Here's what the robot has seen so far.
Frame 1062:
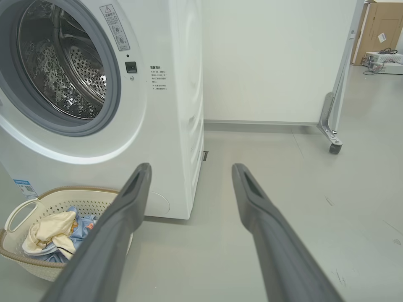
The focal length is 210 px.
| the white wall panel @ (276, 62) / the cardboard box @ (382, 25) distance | 2366mm |
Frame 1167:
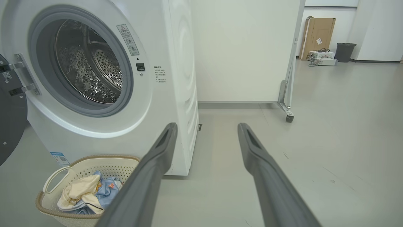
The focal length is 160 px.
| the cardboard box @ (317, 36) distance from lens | 2387mm |
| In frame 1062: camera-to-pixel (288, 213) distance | 660mm |
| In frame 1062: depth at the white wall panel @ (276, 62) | 941mm |
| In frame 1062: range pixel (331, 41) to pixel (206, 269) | 971mm |
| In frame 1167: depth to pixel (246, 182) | 615mm |
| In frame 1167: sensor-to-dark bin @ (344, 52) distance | 2239mm |
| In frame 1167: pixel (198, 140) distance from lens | 861mm |
